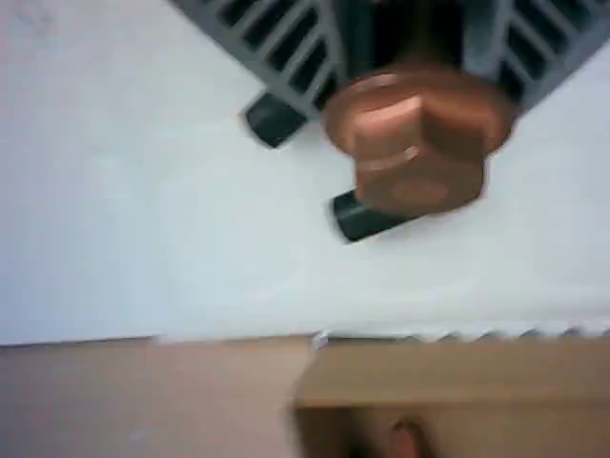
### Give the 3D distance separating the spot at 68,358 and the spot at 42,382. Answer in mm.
19 mm.

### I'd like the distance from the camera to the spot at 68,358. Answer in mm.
271 mm.

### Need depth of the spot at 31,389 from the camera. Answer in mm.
263 mm.

